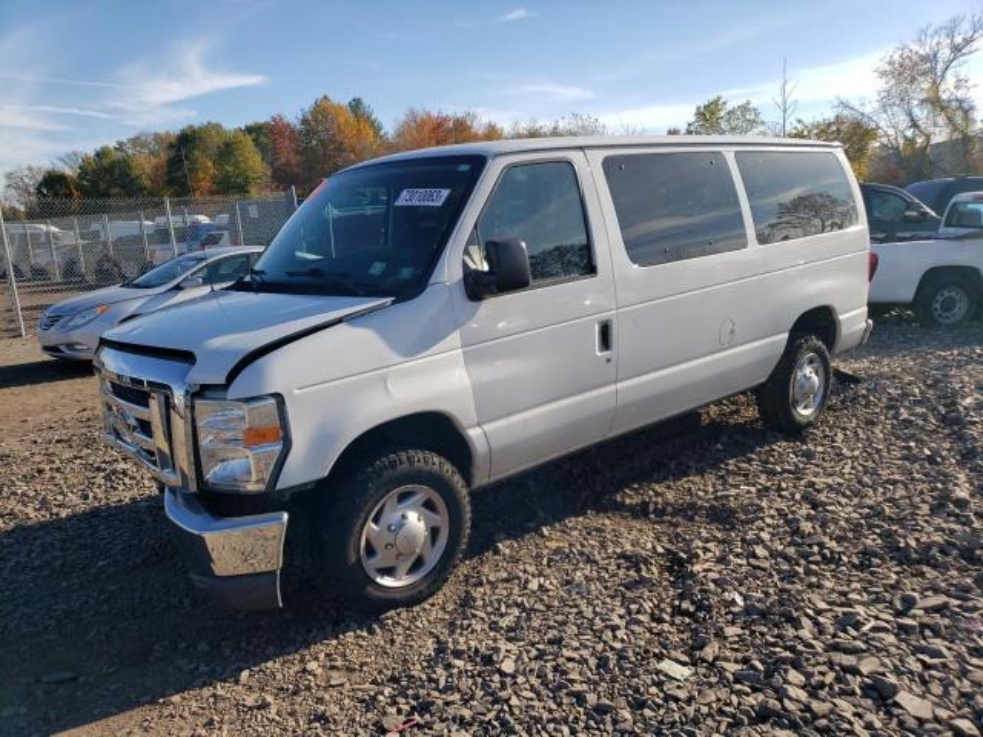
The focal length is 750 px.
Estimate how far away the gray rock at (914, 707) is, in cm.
272.3
